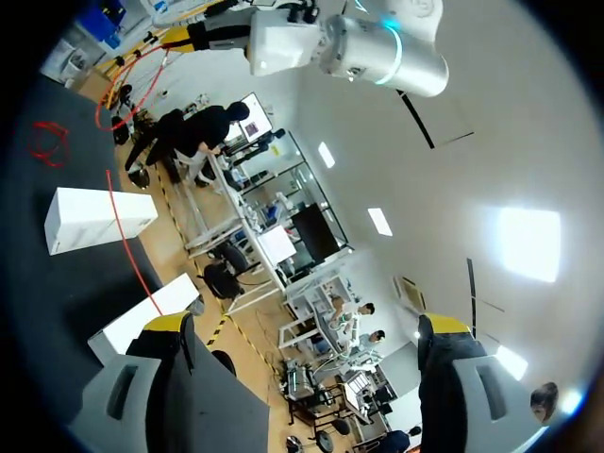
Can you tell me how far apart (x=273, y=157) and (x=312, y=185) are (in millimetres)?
1455

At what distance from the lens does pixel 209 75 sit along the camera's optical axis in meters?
1.91

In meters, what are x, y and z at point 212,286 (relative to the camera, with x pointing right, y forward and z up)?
(-0.739, 1.397, -0.437)

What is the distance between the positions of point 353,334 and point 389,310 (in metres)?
3.15

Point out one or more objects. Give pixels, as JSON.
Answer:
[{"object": "boxes", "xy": [100, 219]}]

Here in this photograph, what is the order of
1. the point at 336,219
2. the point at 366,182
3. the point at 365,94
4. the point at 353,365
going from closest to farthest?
the point at 365,94 → the point at 353,365 → the point at 366,182 → the point at 336,219

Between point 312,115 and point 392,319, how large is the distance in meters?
5.74

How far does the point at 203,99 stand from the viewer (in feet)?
5.51

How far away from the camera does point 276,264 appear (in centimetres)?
208.3

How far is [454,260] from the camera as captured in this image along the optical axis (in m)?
1.95

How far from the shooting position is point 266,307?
10.896 ft

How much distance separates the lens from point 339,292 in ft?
15.53

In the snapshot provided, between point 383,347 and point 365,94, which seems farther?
point 383,347

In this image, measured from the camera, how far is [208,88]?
7.125 feet

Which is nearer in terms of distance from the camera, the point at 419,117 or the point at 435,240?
the point at 419,117

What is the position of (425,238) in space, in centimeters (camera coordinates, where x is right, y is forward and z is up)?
(166.1, 244.9, -10.5)

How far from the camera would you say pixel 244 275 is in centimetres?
326.9

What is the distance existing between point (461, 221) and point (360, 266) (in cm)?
360.1
